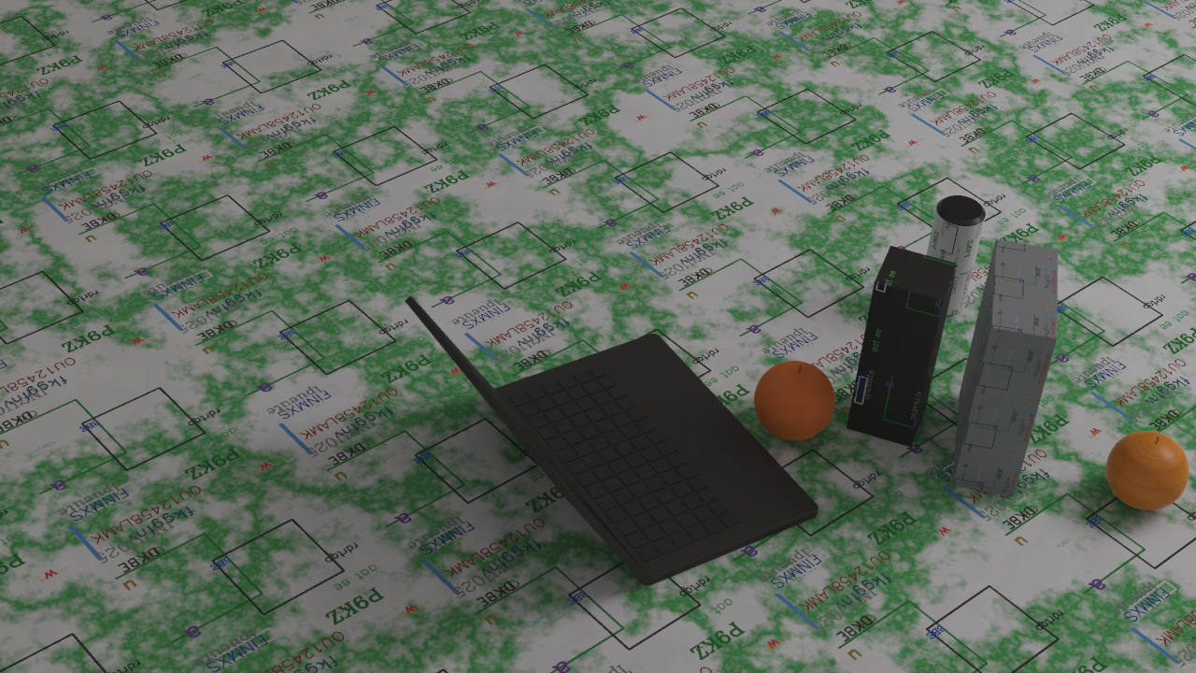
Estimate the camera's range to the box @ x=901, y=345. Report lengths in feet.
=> 6.7 feet
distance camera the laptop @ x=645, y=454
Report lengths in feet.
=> 6.8 feet
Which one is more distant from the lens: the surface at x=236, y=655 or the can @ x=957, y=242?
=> the can @ x=957, y=242
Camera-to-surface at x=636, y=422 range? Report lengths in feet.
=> 6.9 feet
